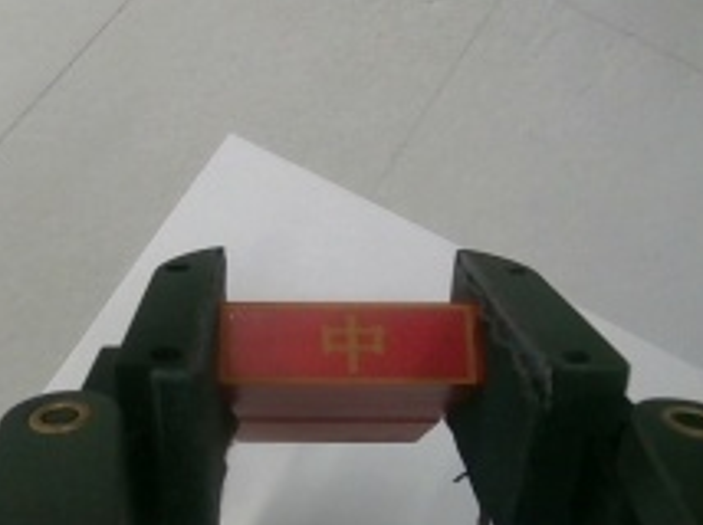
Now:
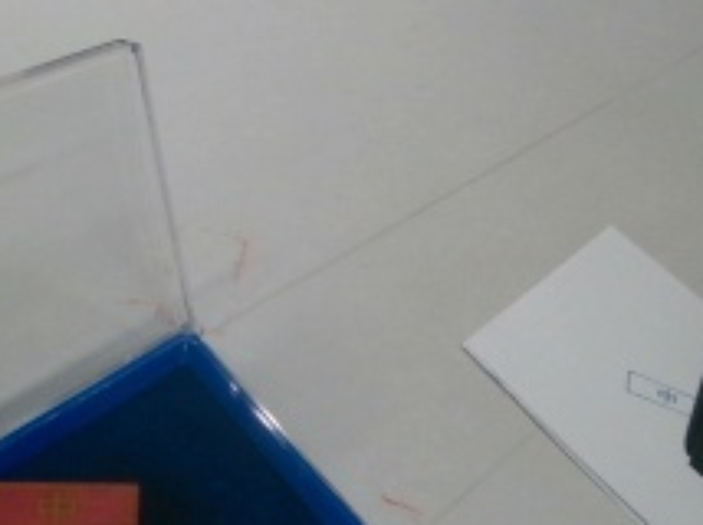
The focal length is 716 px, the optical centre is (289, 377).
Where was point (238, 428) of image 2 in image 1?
out of view
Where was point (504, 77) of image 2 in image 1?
out of view
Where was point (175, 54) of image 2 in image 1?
out of view
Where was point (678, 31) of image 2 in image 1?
out of view
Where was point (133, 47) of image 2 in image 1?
out of view
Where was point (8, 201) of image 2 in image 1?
out of view
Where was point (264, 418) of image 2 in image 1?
out of view
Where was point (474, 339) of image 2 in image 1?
hidden
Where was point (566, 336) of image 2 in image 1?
hidden
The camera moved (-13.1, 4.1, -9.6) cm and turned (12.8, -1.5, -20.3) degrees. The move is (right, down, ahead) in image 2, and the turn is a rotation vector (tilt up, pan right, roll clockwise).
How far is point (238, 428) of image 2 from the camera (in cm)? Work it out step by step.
Same point in image 1: out of view, so can't triangulate
Depth by eye: about 20.3 cm
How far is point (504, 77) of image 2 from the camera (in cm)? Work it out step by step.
Same point in image 1: out of view, so can't triangulate
Depth by eye: about 33.9 cm
